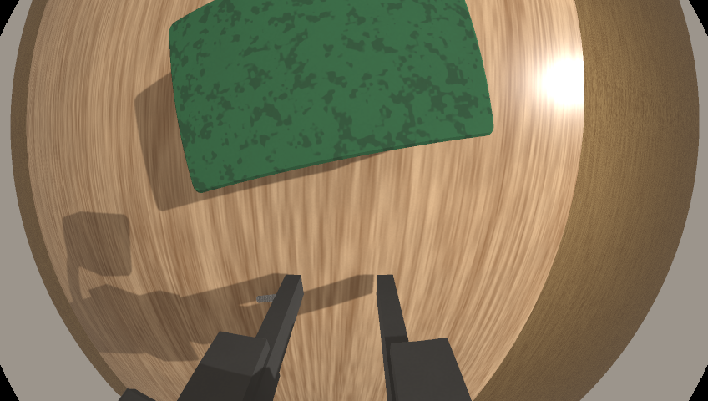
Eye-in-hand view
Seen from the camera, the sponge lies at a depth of 6.0 centimeters.
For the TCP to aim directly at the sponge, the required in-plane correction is 0.1 centimeters to the left and 8.3 centimeters up.
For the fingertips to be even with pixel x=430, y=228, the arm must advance 0.5 centimeters.
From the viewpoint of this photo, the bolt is 11.6 centimeters away.
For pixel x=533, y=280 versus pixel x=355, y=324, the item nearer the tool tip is pixel x=355, y=324.
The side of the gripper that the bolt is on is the left.
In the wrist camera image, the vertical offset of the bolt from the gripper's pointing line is 1.2 centimeters down.
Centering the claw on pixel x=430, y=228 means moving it 4.3 centimeters to the right and 2.7 centimeters up.
